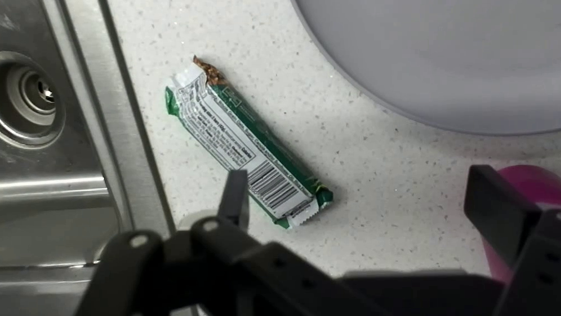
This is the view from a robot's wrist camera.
the surface at (526, 133) distance to camera: 24 cm.
the surface at (33, 164) depth value: 49 cm.
the surface at (501, 227) depth: 14 cm.
the surface at (508, 97) camera range: 24 cm.
more distant of the surface at (355, 217) / the surface at (511, 307): The surface at (355, 217).
